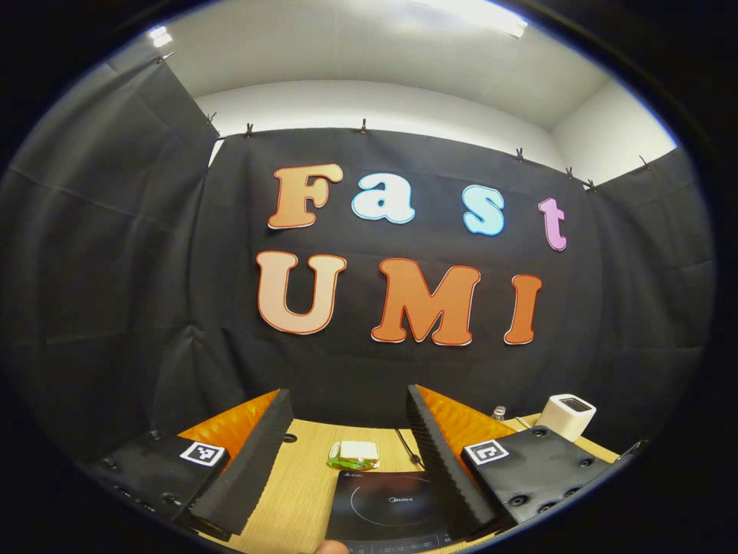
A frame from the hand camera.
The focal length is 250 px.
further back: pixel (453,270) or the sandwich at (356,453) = pixel (453,270)
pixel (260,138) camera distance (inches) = 35.0
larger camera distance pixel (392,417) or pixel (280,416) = pixel (392,417)
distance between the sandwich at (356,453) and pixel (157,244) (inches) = 36.0
